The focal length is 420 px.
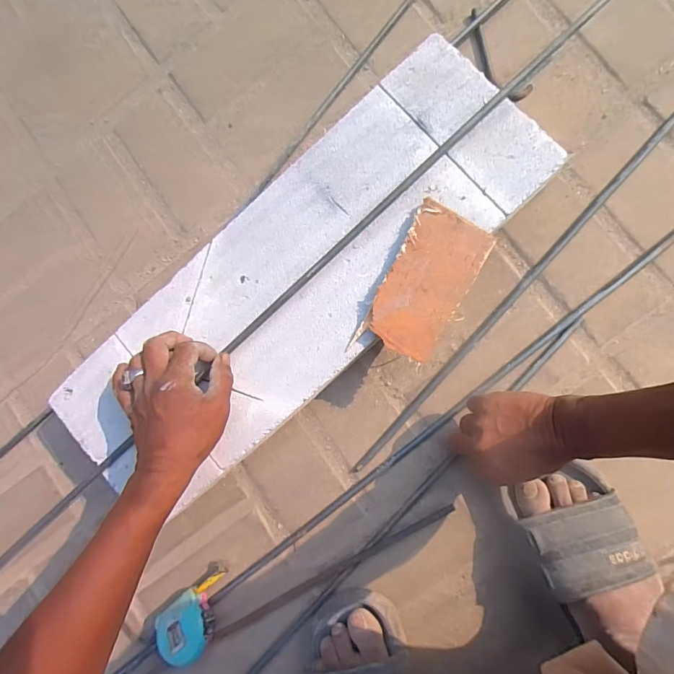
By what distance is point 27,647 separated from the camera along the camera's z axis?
280 mm

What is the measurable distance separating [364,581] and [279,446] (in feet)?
0.619

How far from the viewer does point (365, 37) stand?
521 mm

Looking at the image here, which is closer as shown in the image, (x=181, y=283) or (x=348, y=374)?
(x=181, y=283)

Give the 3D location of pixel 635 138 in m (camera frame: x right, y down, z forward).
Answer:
(0.345, -0.229, 0.480)

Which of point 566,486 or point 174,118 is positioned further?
point 174,118

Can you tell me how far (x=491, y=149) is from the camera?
0.429 m

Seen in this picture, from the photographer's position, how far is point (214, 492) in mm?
529

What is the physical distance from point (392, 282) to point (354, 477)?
0.803 feet

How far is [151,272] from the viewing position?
21.70 inches

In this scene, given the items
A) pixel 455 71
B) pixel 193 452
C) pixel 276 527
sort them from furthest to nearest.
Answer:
pixel 276 527, pixel 455 71, pixel 193 452

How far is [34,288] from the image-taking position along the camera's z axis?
1.848 feet

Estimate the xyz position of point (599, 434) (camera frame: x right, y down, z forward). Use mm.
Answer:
(220, 81, 348)

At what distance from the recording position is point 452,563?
1.593ft

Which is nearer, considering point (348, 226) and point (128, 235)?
point (348, 226)

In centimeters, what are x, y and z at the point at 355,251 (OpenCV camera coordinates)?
(2.0, -9.2, 44.6)

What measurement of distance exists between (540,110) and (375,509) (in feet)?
1.688

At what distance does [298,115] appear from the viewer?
1.753 feet

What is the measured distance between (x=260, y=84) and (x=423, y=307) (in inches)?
14.48

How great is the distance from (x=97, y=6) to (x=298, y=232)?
437 mm

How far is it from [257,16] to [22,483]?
696mm

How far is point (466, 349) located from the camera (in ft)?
1.630

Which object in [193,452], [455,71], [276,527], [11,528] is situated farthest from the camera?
[11,528]
